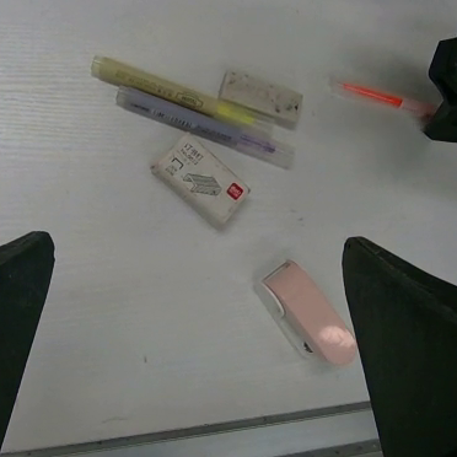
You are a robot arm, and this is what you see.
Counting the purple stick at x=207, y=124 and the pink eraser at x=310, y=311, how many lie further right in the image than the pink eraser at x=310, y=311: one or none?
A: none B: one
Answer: A
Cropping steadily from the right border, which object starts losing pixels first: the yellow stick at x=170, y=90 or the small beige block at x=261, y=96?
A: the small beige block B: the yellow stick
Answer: A
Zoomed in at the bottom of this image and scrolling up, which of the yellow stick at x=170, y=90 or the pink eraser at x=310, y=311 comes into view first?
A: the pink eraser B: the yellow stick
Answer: A
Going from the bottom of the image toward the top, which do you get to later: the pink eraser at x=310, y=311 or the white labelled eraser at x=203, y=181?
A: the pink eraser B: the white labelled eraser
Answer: B
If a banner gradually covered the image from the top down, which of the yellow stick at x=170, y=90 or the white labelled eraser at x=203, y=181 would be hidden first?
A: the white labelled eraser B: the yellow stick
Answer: B
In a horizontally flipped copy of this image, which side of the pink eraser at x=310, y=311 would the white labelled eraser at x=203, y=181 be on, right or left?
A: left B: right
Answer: B
